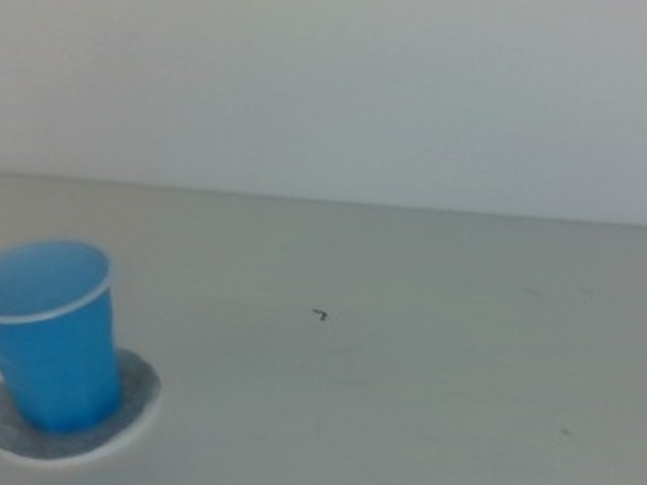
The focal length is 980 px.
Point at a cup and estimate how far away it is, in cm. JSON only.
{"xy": [35, 293], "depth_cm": 46.4}
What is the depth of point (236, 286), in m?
0.60
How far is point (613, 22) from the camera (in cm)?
57.0
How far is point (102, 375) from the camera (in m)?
0.48
